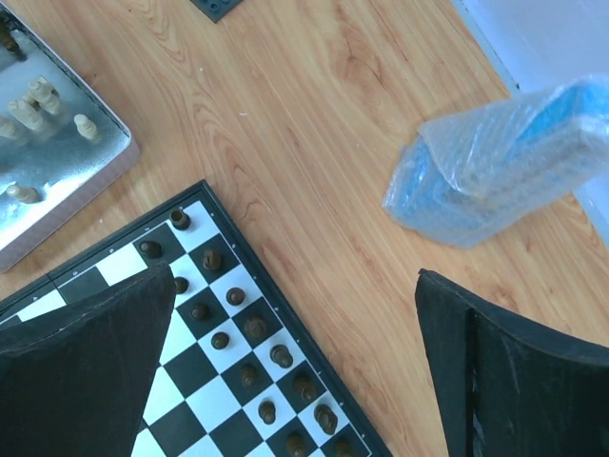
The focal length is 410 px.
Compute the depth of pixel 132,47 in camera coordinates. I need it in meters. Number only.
0.418
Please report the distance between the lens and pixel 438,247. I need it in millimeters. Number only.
440
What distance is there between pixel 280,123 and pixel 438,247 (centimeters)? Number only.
21.5
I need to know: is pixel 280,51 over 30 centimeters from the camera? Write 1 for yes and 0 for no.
1
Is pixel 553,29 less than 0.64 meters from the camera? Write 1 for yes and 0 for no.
1
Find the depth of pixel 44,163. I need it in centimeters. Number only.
37.9
